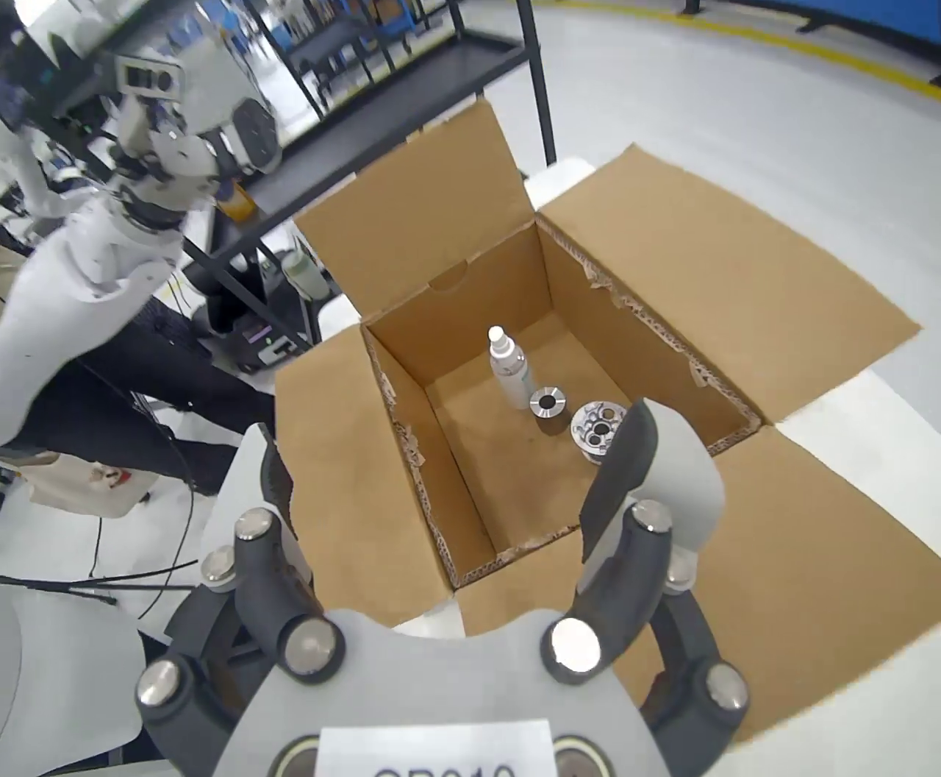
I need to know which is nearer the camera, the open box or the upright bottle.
The open box is closer.
